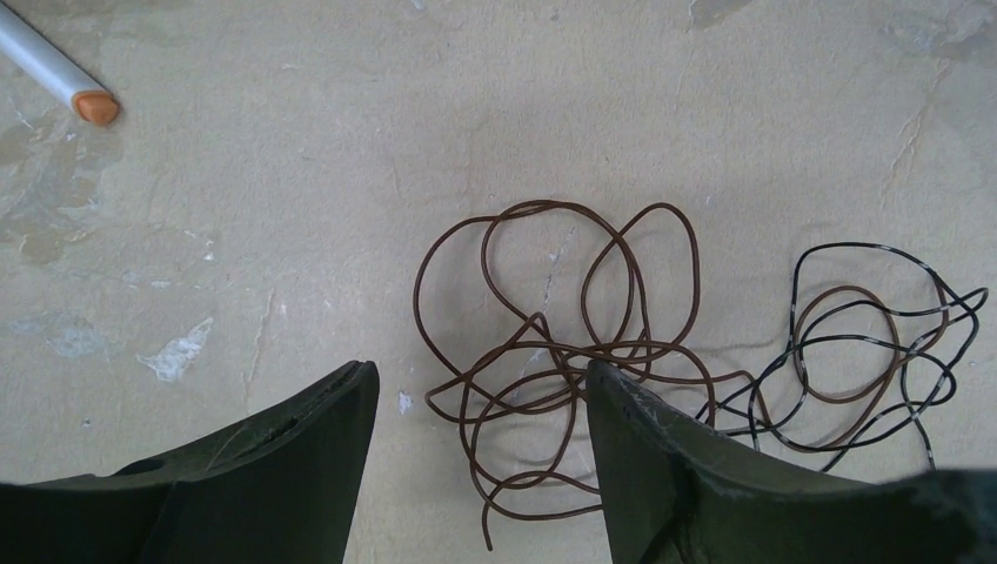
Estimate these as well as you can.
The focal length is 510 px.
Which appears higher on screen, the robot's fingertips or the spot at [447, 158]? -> the spot at [447, 158]
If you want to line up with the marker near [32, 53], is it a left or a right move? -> left
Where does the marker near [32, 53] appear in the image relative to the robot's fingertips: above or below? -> above
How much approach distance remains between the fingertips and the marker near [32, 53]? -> about 0.095 m
